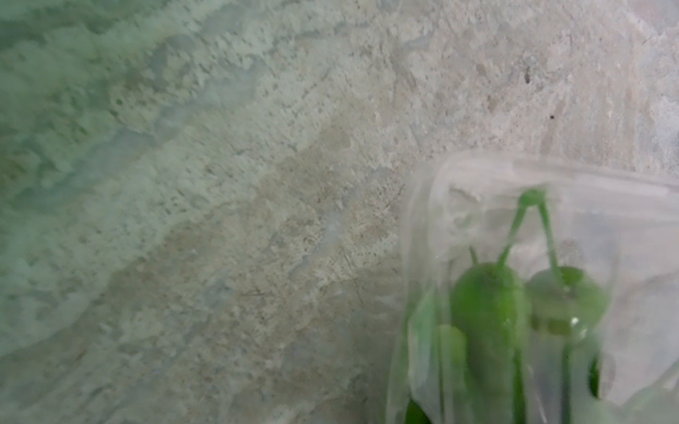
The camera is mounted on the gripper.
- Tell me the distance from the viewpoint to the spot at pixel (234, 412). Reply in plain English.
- The camera is separated from the spot at pixel (234, 412) by 10.5 cm.
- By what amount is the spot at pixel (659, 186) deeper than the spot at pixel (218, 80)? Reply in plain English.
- In this image, the spot at pixel (659, 186) is behind the spot at pixel (218, 80) by roughly 9.4 cm.
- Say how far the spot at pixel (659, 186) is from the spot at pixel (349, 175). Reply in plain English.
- The Euclidean distance from the spot at pixel (659, 186) to the spot at pixel (349, 175) measures 21.6 cm.
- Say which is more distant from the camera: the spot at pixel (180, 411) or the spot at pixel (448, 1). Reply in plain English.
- Between the spot at pixel (180, 411) and the spot at pixel (448, 1), the object deeper in the scene is the spot at pixel (448, 1).
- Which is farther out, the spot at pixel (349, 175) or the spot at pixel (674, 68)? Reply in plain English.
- Comparing how far the spot at pixel (349, 175) and the spot at pixel (674, 68) are from the camera, the farther is the spot at pixel (674, 68).
